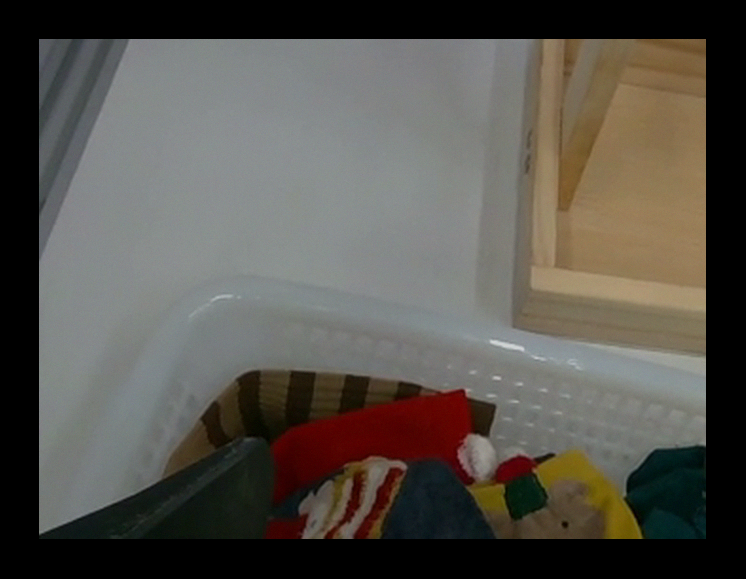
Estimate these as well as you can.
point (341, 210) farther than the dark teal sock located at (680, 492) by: 16.9 cm
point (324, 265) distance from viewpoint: 46.6 cm
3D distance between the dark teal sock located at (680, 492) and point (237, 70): 41.1 cm
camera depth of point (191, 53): 55.9 cm
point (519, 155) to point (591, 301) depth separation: 11.6 cm
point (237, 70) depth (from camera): 55.2 cm
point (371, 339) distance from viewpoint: 33.2 cm
